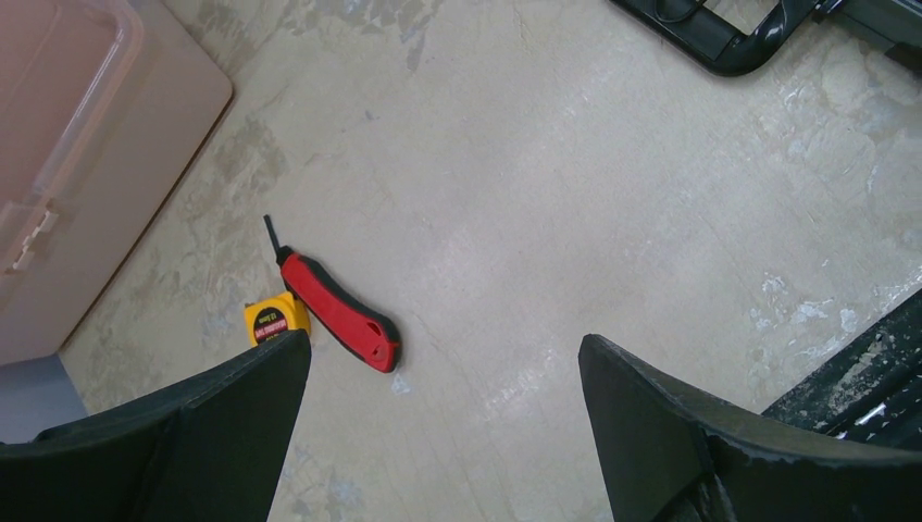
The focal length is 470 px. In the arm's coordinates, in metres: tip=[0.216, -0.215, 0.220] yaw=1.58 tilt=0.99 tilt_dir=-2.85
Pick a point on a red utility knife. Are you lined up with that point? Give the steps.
Red utility knife: pixel (363, 331)
Spot straight below the gripper: (567, 321)
Offset right in the image ≈ -0.161 m
Offset up in the image ≈ -0.010 m
Image right, in the arm's axes = (cos(yaw), sin(yaw)) = (cos(1.58), sin(1.58)) = (-0.009, 1.000)
Image up, in the arm's axes = (-sin(yaw), cos(yaw)) = (-1.000, -0.009)
Move = offset right × image right + offset up × image up = -0.161 × (-0.009, 1.000) + (-0.010) × (-1.000, -0.009) = (0.011, -0.161) m
Target = tip + move = (0.216, -0.215) + (0.011, -0.161) = (0.227, -0.376) m
Distance to move = √(0.011² + (-0.161)²) = 0.161 m
Lined up (within 0.02 m)? 0.161 ≥ 0.02, so no
